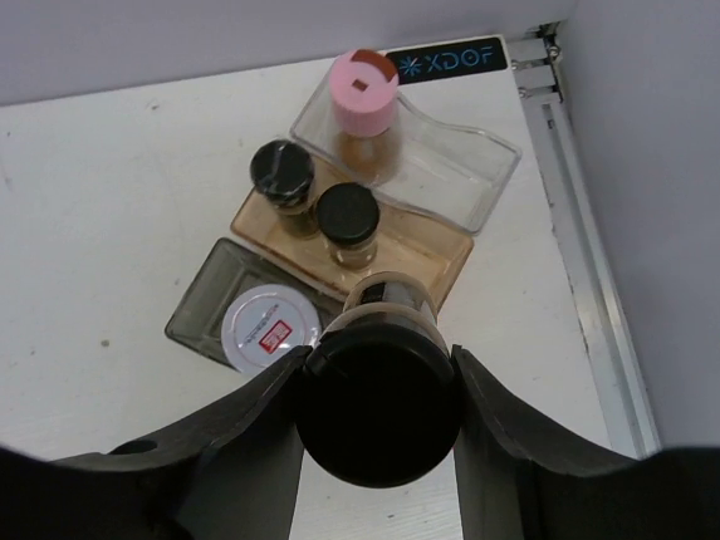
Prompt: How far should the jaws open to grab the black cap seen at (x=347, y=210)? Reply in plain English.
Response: My estimate is 3.9 centimetres.

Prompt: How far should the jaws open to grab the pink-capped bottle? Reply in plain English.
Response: My estimate is 4.5 centimetres.

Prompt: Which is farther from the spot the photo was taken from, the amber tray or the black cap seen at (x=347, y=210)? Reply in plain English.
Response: My answer is the amber tray.

